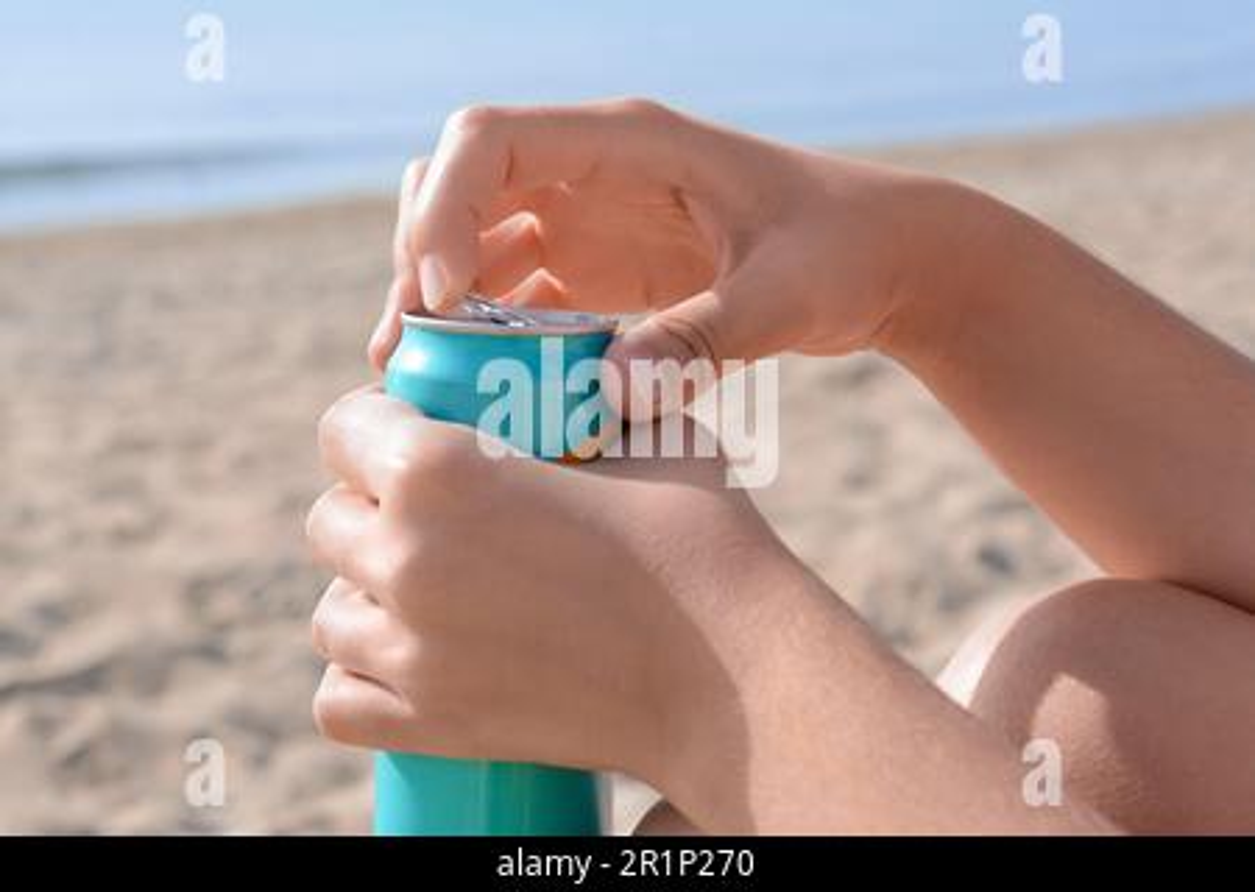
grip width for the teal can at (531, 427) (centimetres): 5
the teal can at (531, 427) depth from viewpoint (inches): 25
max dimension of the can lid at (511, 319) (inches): 2
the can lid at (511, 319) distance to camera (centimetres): 65
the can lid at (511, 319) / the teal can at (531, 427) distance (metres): 0.03
